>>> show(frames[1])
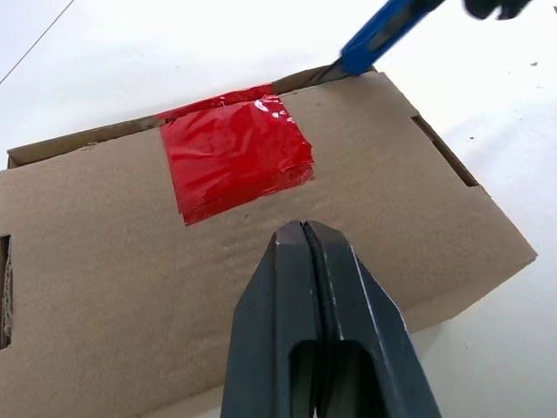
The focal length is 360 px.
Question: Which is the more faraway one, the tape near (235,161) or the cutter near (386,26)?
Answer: The cutter

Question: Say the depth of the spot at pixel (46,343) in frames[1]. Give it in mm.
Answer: 90 mm

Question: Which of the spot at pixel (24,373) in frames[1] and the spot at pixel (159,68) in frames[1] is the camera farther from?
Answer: The spot at pixel (159,68) in frames[1]

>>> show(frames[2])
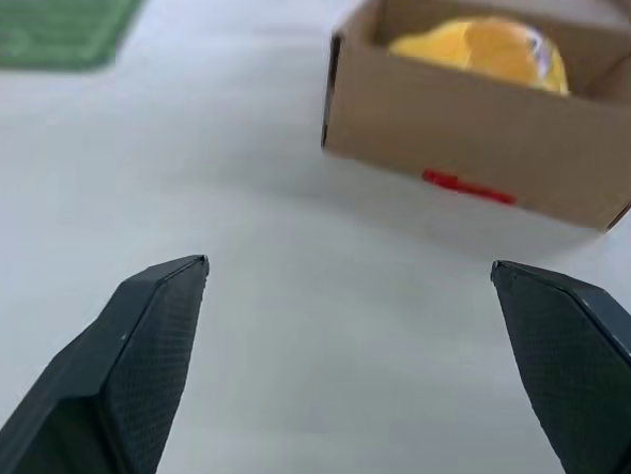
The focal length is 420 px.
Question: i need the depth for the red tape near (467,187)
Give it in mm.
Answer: 219 mm

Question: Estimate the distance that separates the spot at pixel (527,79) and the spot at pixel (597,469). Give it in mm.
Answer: 192 mm

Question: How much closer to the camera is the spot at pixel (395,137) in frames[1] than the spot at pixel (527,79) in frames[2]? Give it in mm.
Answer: 77 mm

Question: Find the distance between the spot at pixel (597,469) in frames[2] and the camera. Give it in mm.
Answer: 64 mm

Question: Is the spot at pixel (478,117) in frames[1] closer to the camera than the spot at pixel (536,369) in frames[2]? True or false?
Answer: False

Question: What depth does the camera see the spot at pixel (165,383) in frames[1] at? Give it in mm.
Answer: 84 mm

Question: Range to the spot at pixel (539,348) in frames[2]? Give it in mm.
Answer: 81 mm

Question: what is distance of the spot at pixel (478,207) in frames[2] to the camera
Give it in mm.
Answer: 203 mm

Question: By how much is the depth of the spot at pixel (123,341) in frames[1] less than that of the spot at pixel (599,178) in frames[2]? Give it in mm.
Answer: 104 mm

